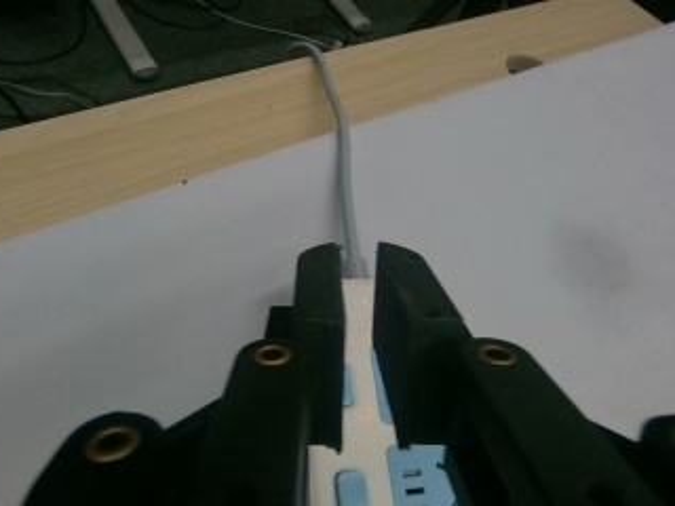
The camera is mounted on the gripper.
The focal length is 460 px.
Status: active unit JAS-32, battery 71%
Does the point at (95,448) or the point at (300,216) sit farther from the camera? point at (300,216)
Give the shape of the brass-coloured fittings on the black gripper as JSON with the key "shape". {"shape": "ring"}
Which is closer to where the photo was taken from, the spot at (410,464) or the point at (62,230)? spot at (410,464)
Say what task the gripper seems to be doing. Grasping a power strip
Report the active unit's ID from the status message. JAS-32
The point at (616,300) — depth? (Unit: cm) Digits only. 28.8
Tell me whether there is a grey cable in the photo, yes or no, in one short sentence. Yes, there is a grey cable.
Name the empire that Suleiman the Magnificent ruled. The Ottoman Empire
